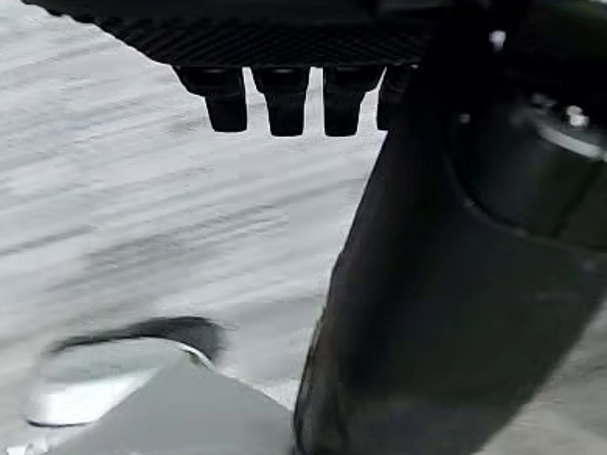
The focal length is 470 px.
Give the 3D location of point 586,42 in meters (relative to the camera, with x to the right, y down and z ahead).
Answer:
(0.030, -0.020, 0.048)

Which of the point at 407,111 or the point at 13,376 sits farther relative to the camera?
the point at 13,376

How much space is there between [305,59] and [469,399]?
0.058 metres

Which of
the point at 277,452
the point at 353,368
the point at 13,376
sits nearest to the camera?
the point at 353,368

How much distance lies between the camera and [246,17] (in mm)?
60

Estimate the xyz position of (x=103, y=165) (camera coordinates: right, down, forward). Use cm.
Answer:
(-25.7, -8.0, 60.6)

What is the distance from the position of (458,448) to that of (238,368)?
21.47 inches

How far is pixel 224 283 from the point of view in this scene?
0.600 meters

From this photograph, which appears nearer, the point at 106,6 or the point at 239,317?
the point at 106,6

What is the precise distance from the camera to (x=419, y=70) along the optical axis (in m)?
0.059

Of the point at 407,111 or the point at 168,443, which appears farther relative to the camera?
the point at 168,443

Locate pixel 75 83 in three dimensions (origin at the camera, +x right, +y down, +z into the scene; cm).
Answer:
(-30.0, -19.0, 61.5)

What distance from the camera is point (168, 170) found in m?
0.610

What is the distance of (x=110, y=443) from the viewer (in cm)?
17.6

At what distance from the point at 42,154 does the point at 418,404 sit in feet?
2.125

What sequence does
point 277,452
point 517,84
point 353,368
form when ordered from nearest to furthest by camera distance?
point 517,84 → point 353,368 → point 277,452

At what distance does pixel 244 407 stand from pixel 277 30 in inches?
6.22

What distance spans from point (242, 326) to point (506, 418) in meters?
0.546

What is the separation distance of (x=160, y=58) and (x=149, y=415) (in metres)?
0.155

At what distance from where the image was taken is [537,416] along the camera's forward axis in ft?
1.937

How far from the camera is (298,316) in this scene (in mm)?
599

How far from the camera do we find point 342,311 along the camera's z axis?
0.074 metres

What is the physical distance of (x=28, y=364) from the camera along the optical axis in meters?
0.580
